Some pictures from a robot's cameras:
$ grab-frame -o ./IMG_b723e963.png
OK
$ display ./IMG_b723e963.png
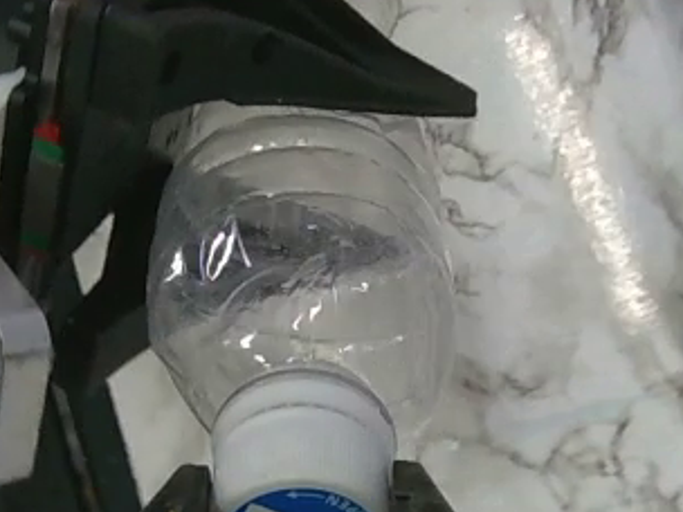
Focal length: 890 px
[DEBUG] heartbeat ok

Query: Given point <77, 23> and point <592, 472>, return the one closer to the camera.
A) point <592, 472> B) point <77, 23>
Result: B) point <77, 23>
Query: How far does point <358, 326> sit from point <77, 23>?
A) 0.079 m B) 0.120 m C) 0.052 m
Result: A) 0.079 m
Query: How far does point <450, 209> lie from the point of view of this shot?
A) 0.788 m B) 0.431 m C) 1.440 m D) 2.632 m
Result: B) 0.431 m
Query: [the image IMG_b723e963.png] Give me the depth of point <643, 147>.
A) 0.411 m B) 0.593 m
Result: A) 0.411 m
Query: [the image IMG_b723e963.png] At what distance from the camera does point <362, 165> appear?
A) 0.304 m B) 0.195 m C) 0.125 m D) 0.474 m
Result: B) 0.195 m
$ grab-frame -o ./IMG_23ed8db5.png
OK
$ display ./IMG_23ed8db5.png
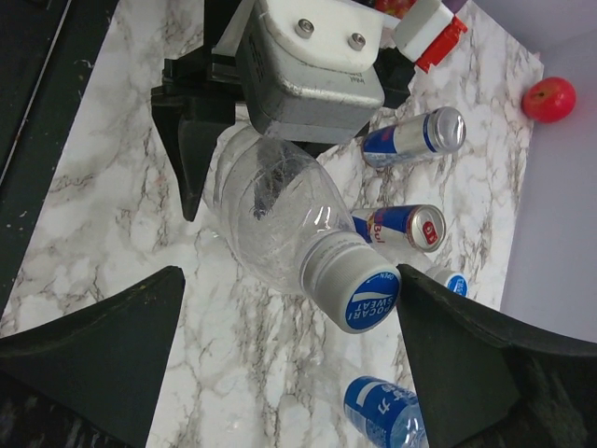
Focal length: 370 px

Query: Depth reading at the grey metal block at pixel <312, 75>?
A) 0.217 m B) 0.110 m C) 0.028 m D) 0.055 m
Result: B) 0.110 m
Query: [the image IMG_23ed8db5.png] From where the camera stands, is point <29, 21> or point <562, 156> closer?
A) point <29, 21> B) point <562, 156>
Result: A) point <29, 21>
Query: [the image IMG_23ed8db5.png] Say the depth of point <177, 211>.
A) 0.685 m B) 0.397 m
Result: B) 0.397 m
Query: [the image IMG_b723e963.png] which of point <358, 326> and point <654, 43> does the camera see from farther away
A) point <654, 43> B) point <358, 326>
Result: A) point <654, 43>
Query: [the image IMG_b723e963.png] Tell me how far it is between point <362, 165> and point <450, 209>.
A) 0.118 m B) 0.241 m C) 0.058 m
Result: B) 0.241 m
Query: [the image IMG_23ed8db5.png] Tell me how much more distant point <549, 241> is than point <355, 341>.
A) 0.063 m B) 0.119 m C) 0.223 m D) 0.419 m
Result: B) 0.119 m
